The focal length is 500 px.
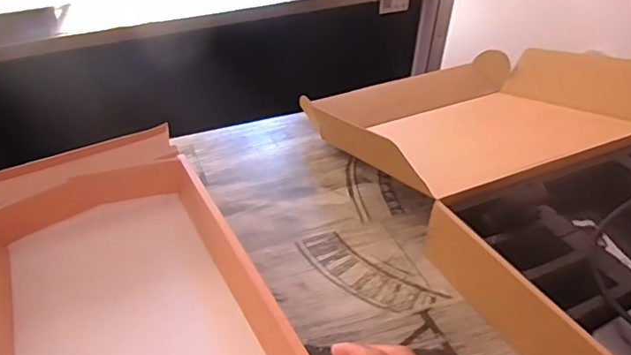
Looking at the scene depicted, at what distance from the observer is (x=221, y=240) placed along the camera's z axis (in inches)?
22.39

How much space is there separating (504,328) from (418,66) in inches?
38.33

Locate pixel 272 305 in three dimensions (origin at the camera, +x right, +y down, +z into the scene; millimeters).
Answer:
(-43, 123, 490)

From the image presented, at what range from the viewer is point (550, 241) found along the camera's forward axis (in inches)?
22.60

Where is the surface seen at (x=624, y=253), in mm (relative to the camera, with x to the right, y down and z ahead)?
(336, 84, 618)

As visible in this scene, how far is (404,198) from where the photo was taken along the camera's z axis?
28.43 inches

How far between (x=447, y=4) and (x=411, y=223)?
0.80m

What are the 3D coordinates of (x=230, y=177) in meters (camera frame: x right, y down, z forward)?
(-0.129, -0.001, 0.742)

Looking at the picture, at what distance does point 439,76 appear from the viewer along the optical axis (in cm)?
95.5

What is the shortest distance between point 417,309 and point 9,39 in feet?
3.74

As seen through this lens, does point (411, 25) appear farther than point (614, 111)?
Yes

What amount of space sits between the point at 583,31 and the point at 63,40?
1.48m

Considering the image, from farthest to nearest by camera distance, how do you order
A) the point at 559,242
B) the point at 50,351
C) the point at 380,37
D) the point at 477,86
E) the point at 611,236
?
the point at 380,37 → the point at 477,86 → the point at 611,236 → the point at 559,242 → the point at 50,351

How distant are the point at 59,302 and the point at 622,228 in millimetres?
671

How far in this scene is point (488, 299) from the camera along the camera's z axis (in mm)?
555

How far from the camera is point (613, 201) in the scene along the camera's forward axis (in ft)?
2.23

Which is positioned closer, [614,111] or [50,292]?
[50,292]

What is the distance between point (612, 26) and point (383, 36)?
0.70 meters

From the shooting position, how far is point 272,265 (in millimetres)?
611

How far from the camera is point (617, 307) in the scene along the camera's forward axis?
503 millimetres

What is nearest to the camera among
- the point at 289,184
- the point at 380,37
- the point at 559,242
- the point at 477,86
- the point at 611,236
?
the point at 559,242

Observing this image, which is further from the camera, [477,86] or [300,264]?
[477,86]

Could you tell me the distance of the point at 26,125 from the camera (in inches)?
43.69
